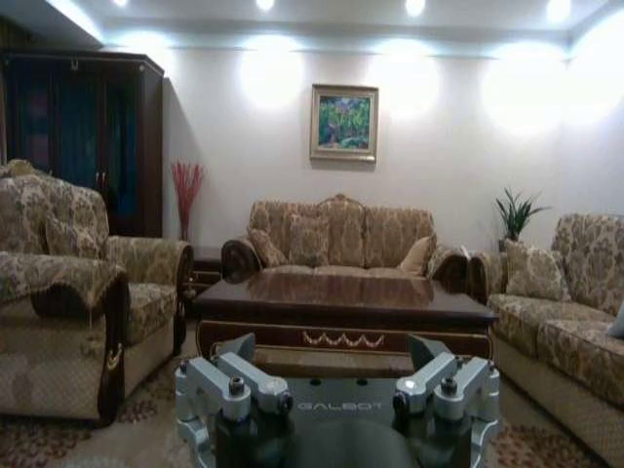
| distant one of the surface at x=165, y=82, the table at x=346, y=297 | the surface at x=165, y=82 |
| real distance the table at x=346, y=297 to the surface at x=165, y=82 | 3.1m |
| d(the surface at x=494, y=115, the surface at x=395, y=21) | 1.4m |
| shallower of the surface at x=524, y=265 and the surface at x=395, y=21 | the surface at x=524, y=265 |
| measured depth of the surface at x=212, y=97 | 3.7m |
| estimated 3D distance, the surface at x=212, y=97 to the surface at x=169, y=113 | 0.5m |
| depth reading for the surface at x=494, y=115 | 3.6m |
